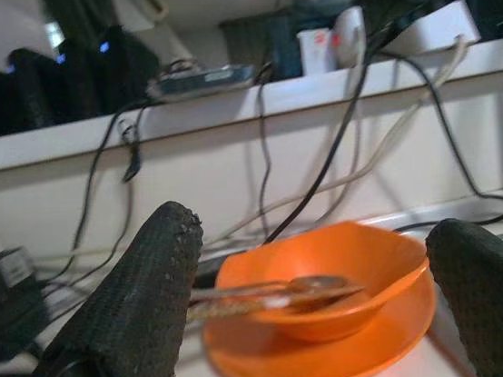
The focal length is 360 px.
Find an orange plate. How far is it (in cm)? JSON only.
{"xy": [260, 359], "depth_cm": 30.0}
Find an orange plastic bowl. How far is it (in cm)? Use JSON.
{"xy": [385, 261], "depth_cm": 36.4}
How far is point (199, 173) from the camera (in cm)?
48.1
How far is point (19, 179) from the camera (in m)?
0.474
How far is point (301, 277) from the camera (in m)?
0.388
